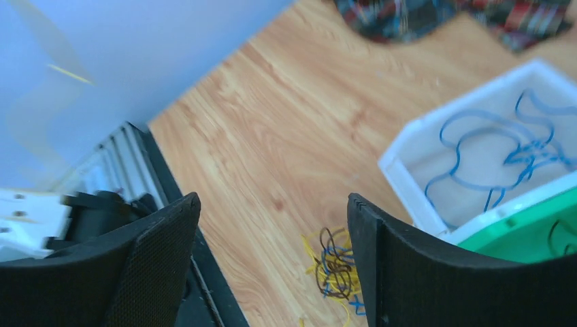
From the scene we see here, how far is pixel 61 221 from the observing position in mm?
311

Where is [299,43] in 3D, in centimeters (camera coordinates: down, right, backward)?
(-21.9, 2.5, -54.4)

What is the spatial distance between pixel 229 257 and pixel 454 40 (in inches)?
17.60

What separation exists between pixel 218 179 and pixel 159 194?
117mm

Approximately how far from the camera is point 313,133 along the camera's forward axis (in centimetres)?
44.0

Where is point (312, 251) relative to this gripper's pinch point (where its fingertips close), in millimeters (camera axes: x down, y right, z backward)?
(91, 39, -210)

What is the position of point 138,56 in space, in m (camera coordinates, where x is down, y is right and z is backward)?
(-0.202, -0.283, -0.557)

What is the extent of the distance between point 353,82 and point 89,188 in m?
0.54

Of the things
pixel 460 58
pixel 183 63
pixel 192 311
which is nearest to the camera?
pixel 192 311

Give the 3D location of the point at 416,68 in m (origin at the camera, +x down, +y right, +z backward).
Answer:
(-0.137, 0.192, -0.427)

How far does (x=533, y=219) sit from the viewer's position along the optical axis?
0.23 m

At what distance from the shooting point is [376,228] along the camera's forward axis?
0.10 m

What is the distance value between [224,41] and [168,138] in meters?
0.24

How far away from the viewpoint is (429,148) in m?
0.34

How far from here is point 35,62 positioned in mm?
482

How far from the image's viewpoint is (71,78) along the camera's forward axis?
52.2 cm

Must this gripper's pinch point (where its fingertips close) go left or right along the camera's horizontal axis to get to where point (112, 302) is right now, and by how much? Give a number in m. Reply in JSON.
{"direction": "left", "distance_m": 0.038}

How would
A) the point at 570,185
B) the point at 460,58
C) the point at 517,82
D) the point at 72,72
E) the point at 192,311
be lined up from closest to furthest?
the point at 570,185 → the point at 517,82 → the point at 192,311 → the point at 460,58 → the point at 72,72

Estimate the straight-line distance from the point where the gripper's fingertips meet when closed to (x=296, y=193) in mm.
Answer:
258

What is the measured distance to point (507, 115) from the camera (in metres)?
0.33

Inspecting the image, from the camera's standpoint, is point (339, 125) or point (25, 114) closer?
point (339, 125)

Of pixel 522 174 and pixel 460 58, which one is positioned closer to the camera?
pixel 522 174

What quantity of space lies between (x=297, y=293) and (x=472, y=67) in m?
0.38

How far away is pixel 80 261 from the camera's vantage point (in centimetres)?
6.4

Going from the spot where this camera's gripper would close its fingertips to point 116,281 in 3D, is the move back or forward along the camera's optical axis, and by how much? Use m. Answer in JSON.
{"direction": "back", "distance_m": 0.075}

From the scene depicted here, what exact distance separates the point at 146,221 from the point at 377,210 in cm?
8.7

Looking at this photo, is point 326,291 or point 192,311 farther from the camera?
point 192,311
